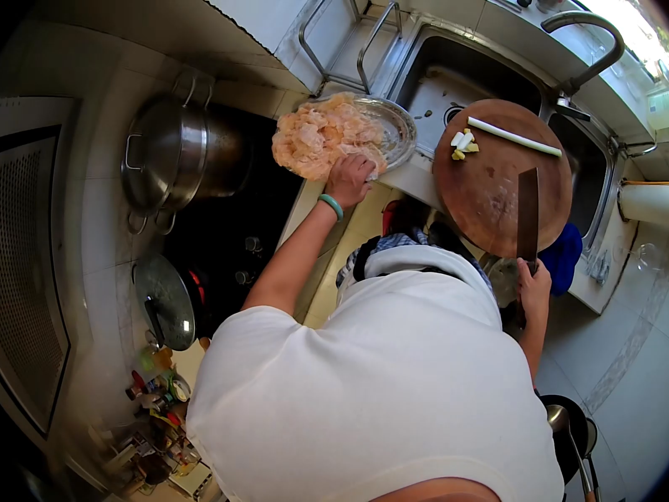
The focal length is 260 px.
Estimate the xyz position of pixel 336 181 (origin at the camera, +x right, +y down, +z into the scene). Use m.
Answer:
(0.004, -0.140, 0.512)

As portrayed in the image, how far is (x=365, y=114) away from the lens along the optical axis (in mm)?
550

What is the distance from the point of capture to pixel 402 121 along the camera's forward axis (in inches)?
20.76

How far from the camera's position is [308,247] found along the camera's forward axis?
47.3 centimetres

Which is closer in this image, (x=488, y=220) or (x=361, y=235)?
(x=488, y=220)

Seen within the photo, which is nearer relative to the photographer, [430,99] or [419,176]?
[419,176]

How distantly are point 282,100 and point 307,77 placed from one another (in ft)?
0.42

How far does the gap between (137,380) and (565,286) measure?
1.63 m

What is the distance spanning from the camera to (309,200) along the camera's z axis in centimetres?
64.0

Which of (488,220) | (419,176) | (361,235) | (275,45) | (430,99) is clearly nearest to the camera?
(275,45)

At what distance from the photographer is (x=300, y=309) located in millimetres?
1517

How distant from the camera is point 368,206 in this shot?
1.42 meters

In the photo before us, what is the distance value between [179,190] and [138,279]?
471mm

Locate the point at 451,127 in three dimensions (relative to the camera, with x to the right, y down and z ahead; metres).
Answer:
(0.255, -0.268, 0.473)

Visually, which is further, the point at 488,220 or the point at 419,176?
the point at 419,176

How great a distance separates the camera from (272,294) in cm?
38.6

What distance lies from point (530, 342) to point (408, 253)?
267 mm

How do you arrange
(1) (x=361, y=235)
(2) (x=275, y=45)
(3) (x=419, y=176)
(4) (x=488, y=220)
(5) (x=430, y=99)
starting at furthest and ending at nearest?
(1) (x=361, y=235), (5) (x=430, y=99), (3) (x=419, y=176), (4) (x=488, y=220), (2) (x=275, y=45)

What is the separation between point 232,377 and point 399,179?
0.54 meters

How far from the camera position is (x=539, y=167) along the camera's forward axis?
1.427 feet

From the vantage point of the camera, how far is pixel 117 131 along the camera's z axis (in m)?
0.49

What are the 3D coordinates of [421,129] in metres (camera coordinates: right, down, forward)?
(0.276, -0.388, 0.724)

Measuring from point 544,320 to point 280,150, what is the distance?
2.187ft
